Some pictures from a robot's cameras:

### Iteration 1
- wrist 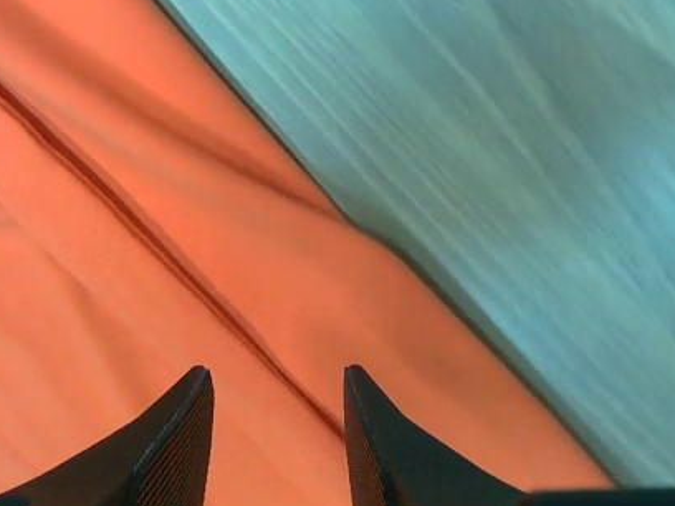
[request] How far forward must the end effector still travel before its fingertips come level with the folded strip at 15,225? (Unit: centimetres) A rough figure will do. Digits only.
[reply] 8

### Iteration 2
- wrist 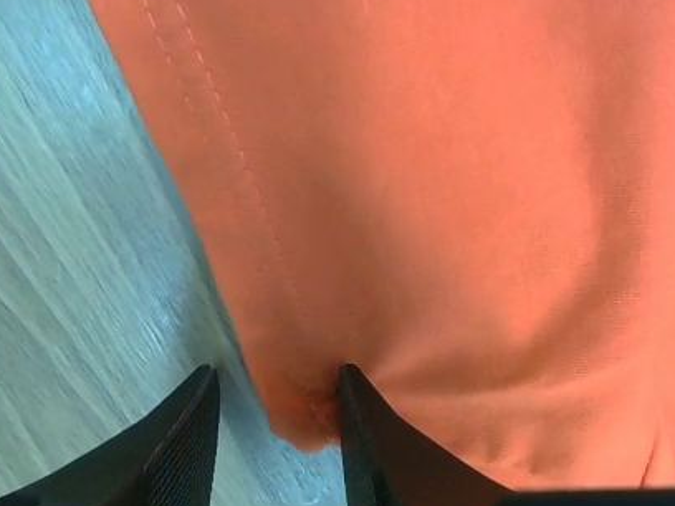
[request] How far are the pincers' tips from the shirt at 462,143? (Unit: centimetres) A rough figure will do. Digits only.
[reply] 7

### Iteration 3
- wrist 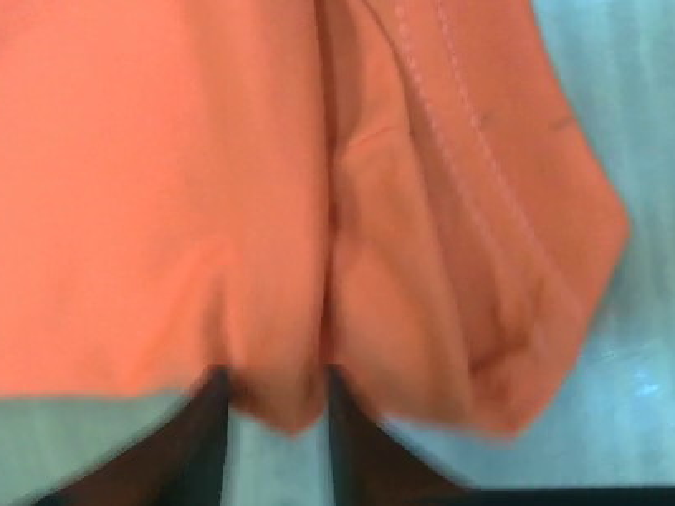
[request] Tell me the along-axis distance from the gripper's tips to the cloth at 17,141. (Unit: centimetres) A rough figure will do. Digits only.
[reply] 6
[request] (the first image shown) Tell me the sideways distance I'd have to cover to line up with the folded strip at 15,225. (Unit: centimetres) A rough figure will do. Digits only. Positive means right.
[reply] -9
